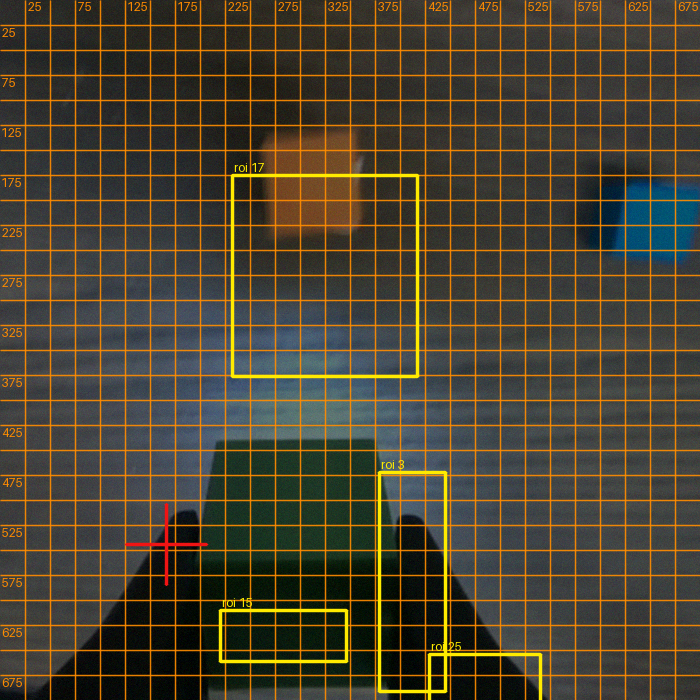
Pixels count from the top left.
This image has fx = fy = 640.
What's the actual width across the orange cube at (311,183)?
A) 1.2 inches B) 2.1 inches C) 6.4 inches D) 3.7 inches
A)
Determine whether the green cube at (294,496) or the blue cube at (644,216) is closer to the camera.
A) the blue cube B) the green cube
B)
